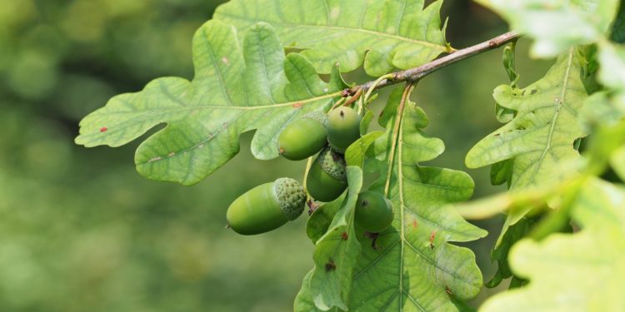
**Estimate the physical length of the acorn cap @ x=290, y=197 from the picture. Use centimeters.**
1.5

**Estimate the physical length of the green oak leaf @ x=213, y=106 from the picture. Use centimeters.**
9.9

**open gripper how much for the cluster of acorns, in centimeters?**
4.5

